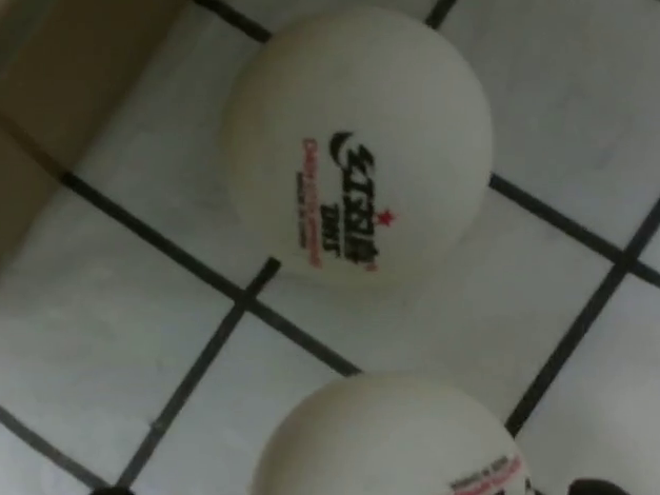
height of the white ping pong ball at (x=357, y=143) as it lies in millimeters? ~37 mm
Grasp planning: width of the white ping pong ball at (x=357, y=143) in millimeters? ~36 mm
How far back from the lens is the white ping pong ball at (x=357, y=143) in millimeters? ~119 mm
